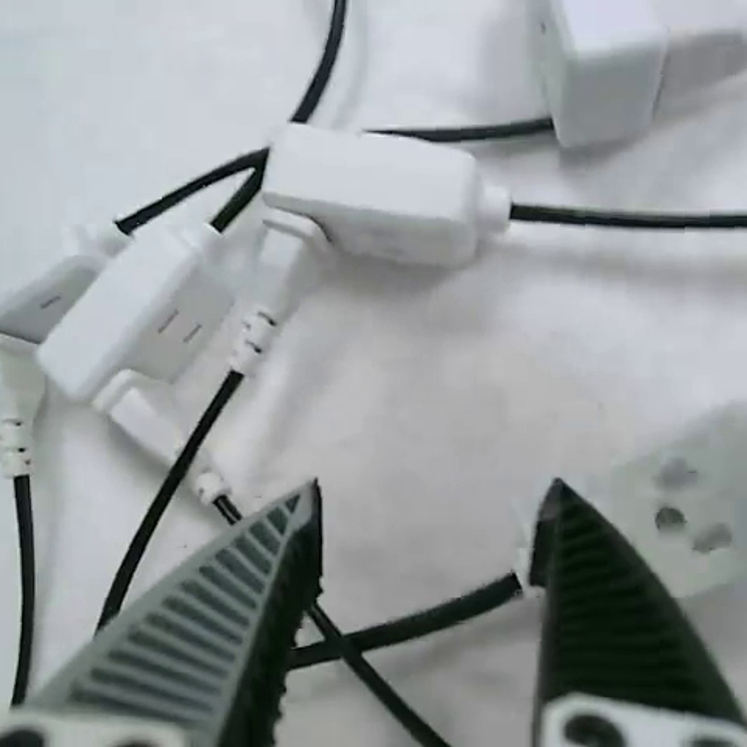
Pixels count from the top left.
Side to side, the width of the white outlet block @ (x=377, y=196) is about three centimetres.
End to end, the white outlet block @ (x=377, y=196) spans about five centimetres.
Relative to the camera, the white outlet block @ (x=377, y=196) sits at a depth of fourteen centimetres.
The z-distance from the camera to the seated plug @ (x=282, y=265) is fifteen centimetres.
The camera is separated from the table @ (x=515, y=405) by fifteen centimetres.
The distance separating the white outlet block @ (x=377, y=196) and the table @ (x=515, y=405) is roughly five centimetres.
